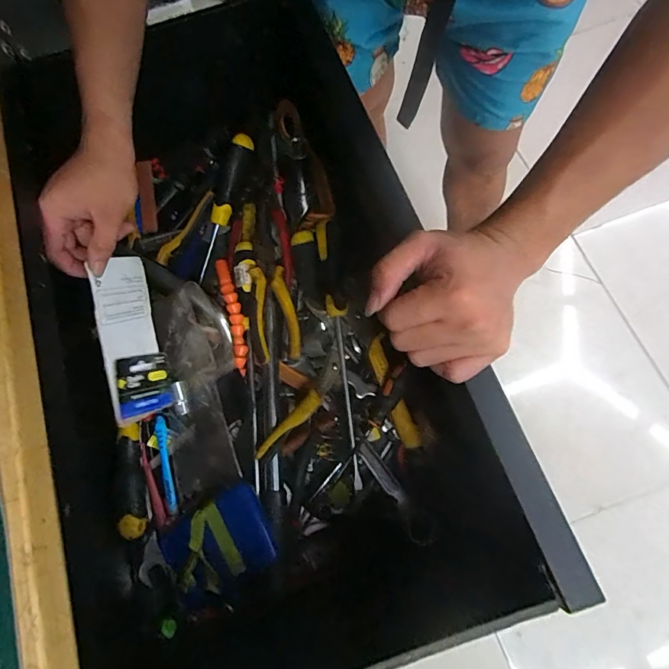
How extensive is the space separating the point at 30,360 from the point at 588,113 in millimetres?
417

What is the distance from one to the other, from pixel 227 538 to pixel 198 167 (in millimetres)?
461

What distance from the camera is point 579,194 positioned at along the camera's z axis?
305mm

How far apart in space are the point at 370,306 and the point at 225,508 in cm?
26.9

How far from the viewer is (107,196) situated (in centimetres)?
36.1

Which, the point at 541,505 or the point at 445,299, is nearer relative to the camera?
the point at 445,299

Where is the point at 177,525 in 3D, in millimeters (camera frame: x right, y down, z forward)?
(-171, 204, 463)

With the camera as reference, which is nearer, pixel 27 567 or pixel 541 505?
pixel 27 567

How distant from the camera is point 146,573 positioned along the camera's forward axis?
471mm

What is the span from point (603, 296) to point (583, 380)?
0.785 ft

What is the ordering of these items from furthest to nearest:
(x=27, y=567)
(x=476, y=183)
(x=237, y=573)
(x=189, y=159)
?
(x=476, y=183), (x=189, y=159), (x=237, y=573), (x=27, y=567)

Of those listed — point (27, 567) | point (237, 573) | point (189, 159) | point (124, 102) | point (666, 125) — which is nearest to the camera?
point (27, 567)

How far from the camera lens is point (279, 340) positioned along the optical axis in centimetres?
49.8

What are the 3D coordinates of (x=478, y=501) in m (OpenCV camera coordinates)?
(0.133, 0.155, 0.435)

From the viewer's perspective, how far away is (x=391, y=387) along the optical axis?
18.16 inches

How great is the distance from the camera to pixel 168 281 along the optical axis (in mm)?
528

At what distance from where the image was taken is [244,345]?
477 millimetres

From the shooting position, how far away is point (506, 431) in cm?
32.2

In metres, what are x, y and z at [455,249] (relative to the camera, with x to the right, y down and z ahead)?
(0.082, -0.060, 0.300)

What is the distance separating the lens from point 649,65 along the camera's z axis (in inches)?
10.86

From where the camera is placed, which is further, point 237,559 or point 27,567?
point 237,559

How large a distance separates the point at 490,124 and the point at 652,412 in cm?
83.7

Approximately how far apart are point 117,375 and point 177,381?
80mm
